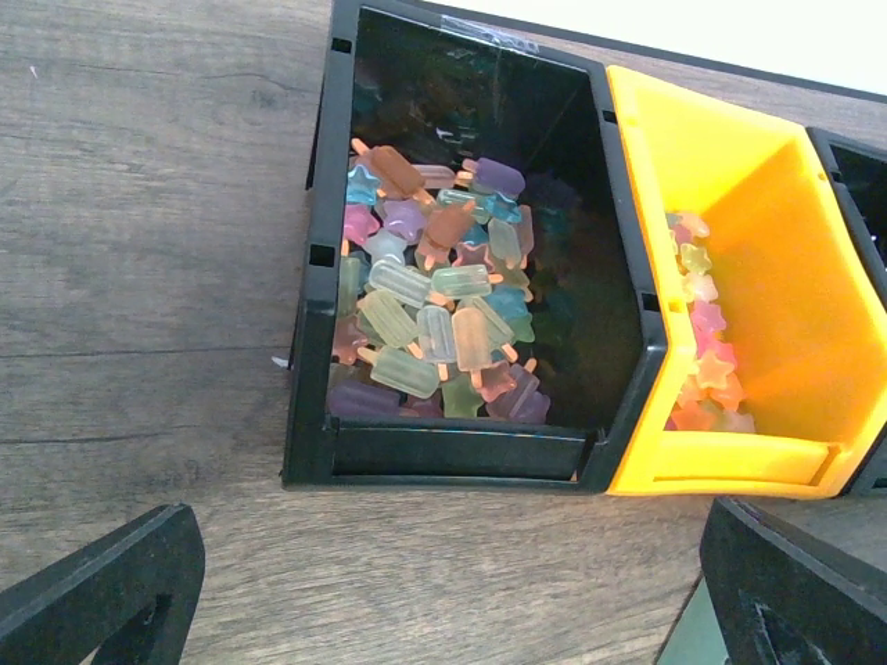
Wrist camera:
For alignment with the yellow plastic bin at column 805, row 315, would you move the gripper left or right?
Going by the photo, right.
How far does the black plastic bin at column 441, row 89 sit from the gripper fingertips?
The fingertips are 19.8 cm from the black plastic bin at column 441, row 89.
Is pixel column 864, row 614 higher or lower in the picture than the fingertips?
In the picture, pixel column 864, row 614 appears lower than the fingertips.
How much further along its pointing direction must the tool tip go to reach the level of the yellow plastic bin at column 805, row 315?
About 16.3 cm.
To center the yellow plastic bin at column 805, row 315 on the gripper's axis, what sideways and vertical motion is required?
Aligning the claw with the yellow plastic bin at column 805, row 315 in the gripper frame takes 16.7 cm to the right and 2.6 cm down.
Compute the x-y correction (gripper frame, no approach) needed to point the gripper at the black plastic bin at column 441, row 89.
The sideways and vertical offset from the gripper's axis to the black plastic bin at column 441, row 89 is 0.4 cm to the left and 7.0 cm up.
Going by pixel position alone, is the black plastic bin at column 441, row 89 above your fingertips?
Yes.
